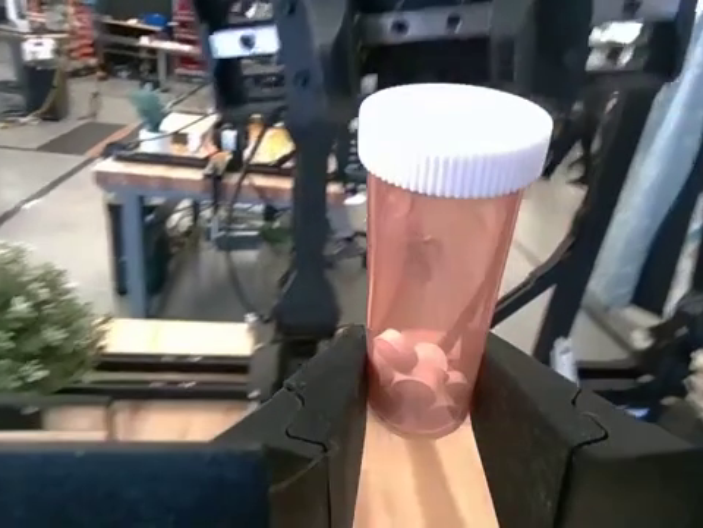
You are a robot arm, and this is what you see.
Depth reading at the pink bottle seen at 447,264?
Answer: Roughly 7.6 centimetres.
So how far away from us is the point at 262,188 in this picture?
Answer: 160.8 centimetres or so.
the depth at the point at 549,323?
Answer: Roughly 65.7 centimetres from the viewpoint.
Which object lies further away from the lens, the point at 418,49 or the point at 526,289?
Answer: The point at 526,289, by depth.
Camera distance of the point at 399,148?
Answer: The point at 399,148 sits about 6.8 centimetres away.
Figure out whether the point at 54,200 or the point at 437,405 is nearer the camera.
Answer: The closer one is the point at 437,405.
Give the 3D distance separating the pink bottle seen at 447,264 and the point at 399,148.
Answer: 2.1 centimetres or so.
